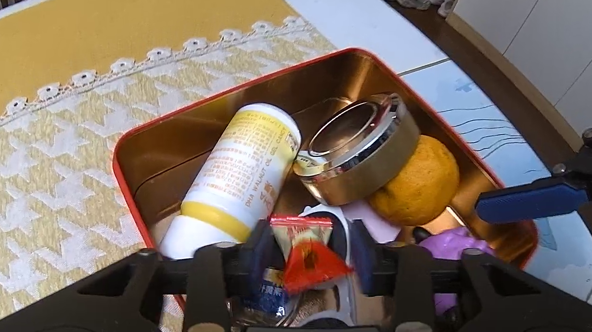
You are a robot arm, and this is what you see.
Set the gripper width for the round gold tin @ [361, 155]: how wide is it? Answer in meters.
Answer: 0.070 meters
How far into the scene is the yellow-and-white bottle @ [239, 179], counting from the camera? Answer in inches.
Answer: 6.7 inches
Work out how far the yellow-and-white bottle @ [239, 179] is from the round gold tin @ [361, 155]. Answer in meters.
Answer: 0.062 meters
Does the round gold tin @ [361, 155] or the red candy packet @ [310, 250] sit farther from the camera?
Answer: the round gold tin
